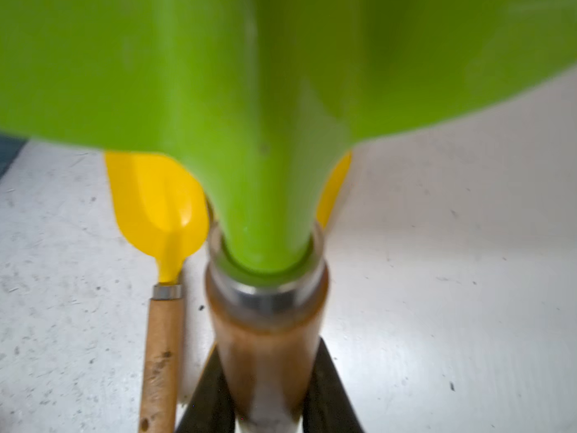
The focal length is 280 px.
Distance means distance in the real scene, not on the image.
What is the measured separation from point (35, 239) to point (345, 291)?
0.24 m

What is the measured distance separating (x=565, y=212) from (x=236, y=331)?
0.20m

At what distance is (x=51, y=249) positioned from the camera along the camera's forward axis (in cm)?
20.1

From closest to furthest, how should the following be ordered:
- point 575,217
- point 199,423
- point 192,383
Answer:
point 199,423 < point 575,217 < point 192,383

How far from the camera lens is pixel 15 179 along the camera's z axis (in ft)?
0.67

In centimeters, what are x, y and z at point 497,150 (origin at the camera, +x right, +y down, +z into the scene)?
(11.8, -3.6, 16.9)

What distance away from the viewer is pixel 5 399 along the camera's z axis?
20.8 cm

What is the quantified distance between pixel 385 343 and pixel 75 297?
0.22 metres

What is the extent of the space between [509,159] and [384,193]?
69 millimetres

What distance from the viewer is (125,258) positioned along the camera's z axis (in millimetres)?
195

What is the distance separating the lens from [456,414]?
17.5 centimetres

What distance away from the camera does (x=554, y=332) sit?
169 mm

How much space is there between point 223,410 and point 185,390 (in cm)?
15.3

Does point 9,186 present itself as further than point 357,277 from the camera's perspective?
Yes

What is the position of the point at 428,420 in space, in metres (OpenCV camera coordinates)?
(0.080, 0.110, 0.177)

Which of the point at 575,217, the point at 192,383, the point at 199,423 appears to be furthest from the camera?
the point at 192,383

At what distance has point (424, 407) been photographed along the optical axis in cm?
17.7

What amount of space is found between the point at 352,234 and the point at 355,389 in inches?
3.47

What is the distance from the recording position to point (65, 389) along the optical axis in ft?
0.66

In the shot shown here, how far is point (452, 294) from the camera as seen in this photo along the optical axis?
174 mm

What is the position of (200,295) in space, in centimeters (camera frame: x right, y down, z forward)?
(-6.2, 5.1, 19.2)

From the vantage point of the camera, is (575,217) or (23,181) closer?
(575,217)

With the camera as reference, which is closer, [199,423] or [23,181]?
[199,423]
